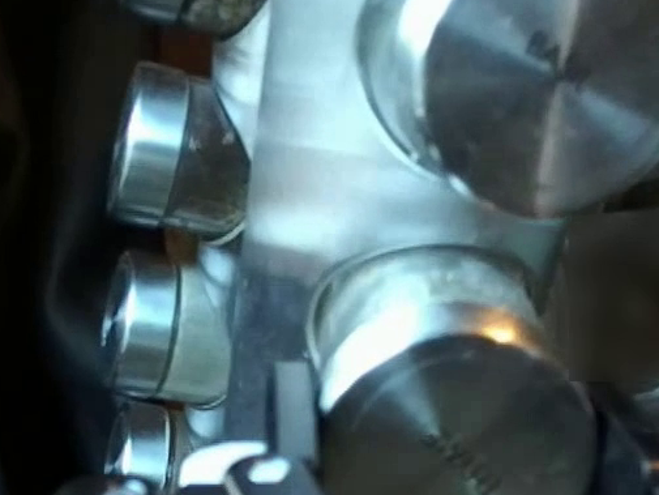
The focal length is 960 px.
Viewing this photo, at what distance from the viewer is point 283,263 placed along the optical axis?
0.23 metres

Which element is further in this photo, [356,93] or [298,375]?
[356,93]

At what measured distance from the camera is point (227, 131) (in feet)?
0.80

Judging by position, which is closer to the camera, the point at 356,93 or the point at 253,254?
the point at 356,93

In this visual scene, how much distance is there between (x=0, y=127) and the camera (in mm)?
370

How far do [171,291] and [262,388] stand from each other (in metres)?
0.04

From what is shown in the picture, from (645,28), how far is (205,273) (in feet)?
0.47

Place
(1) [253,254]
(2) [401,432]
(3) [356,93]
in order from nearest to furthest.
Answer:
1. (2) [401,432]
2. (3) [356,93]
3. (1) [253,254]

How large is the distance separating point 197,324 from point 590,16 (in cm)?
14.0

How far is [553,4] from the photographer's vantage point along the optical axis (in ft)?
0.54

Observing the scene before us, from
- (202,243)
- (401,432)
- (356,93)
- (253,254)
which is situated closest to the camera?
(401,432)

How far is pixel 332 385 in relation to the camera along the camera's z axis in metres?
0.16

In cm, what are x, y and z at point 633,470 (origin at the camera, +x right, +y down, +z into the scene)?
(4.3, 3.2, 13.7)

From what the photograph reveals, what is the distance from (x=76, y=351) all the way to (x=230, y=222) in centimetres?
14.0

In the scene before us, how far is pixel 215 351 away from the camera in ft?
0.87

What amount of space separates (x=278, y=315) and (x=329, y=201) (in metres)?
0.03

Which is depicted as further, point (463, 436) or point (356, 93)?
point (356, 93)

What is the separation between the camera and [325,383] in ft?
0.53

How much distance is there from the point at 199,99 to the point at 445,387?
12.2cm

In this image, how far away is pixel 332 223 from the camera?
0.22 m

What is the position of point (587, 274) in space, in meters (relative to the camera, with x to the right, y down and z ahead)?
(0.065, 0.007, 0.248)

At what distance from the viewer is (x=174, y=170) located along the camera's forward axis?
24.0 centimetres

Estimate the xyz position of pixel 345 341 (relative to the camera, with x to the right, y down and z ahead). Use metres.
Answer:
(0.003, 0.017, 0.168)
